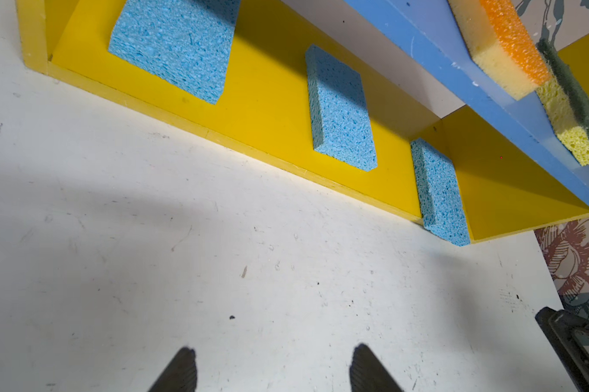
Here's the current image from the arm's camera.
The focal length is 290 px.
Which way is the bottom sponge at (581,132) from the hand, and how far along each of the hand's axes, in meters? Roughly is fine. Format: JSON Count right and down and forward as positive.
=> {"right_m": 0.27, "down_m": -0.02, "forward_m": 0.18}
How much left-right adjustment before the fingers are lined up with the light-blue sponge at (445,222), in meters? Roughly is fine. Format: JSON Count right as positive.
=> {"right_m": 0.20}
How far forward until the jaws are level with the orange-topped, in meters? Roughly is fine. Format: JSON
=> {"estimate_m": 0.13}
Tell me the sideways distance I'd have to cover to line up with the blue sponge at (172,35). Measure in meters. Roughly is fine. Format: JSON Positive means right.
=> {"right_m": -0.07}
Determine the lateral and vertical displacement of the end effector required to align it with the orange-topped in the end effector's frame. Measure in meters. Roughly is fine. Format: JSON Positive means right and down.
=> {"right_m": 0.13, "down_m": -0.09}
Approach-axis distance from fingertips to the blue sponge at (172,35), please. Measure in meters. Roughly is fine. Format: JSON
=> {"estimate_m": 0.17}
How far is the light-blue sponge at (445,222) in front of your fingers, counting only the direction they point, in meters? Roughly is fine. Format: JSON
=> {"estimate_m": 0.23}
